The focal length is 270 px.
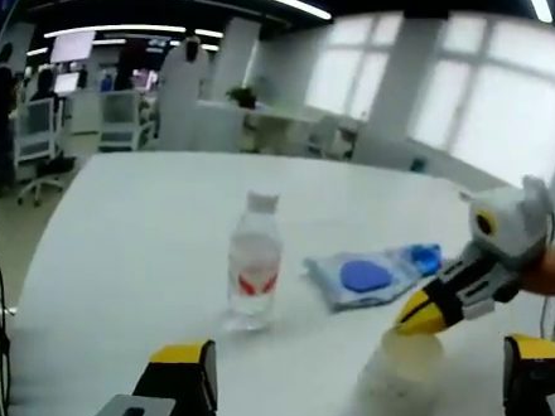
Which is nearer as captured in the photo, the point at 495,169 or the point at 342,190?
the point at 342,190

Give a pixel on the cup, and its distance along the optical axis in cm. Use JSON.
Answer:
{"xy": [400, 373], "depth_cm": 18.7}

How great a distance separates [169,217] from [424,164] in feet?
8.848

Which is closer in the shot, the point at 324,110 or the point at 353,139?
the point at 353,139

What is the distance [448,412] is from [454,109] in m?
2.852

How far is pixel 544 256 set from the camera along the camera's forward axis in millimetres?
161

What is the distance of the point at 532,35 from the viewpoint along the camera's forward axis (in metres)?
1.281

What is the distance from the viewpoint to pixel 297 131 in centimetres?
329.8

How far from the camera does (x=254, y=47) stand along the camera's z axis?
521.6cm

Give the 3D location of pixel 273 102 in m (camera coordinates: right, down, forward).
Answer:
(-0.193, -2.223, 5.441)

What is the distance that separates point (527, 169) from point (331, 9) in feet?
13.786

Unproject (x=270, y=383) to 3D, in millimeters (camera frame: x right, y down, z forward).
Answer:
(-20, 189, 250)

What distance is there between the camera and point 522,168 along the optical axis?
5.256 feet

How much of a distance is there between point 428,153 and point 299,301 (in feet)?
8.955

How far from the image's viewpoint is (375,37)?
3079mm

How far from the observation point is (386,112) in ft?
9.793

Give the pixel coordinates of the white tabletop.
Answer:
(112, 246)

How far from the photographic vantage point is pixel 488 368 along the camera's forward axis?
25.7cm

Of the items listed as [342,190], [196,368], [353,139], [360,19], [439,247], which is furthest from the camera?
[360,19]
